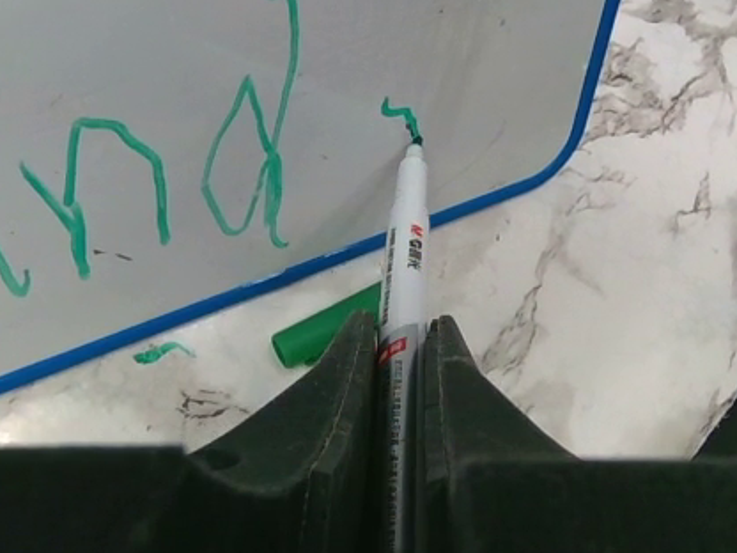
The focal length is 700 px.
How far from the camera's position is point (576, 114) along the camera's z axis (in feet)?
0.755

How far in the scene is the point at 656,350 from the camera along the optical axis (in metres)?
0.244

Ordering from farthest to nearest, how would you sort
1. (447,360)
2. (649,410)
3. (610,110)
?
(610,110) → (649,410) → (447,360)

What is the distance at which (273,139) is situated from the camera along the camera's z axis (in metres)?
0.167

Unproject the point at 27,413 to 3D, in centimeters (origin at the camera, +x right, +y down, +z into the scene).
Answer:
(-8.7, 3.5, 18.8)

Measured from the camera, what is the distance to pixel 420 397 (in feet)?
0.400

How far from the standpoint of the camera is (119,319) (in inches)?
7.30

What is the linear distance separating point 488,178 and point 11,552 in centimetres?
20.5

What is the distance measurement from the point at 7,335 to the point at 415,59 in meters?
0.118

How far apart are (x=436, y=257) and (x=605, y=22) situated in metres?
0.091

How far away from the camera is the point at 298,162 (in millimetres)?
176

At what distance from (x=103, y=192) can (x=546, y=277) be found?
0.147 meters

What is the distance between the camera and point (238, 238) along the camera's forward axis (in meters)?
0.184

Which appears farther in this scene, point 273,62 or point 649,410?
point 649,410

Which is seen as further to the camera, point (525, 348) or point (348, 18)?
point (525, 348)

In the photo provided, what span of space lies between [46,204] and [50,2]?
0.044 metres

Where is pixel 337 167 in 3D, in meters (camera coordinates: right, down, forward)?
(-0.008, -0.029, 0.184)

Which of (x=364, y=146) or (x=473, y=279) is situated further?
(x=473, y=279)

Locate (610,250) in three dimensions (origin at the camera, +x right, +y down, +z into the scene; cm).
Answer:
(8.9, -0.9, 24.8)

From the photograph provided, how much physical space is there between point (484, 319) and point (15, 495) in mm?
201

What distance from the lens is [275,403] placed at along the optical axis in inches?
3.88

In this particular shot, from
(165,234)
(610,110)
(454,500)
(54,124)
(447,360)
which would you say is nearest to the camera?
(454,500)

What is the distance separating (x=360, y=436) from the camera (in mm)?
103
